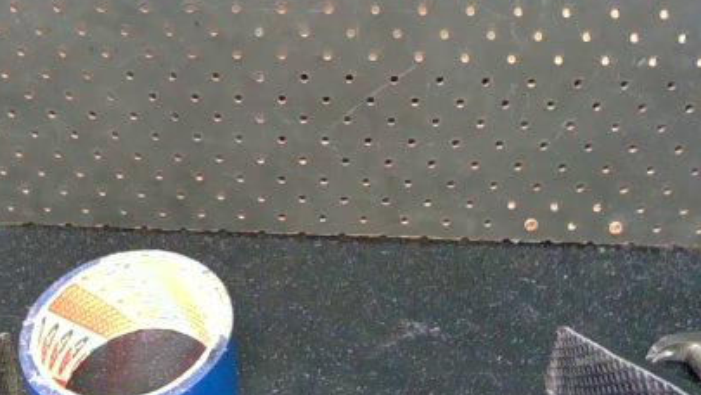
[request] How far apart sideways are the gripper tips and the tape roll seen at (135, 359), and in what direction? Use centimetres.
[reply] left 7.7 centimeters
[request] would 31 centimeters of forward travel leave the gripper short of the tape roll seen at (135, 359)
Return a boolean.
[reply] false
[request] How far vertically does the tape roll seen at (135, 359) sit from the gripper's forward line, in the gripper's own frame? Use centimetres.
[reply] down 14.7 centimeters
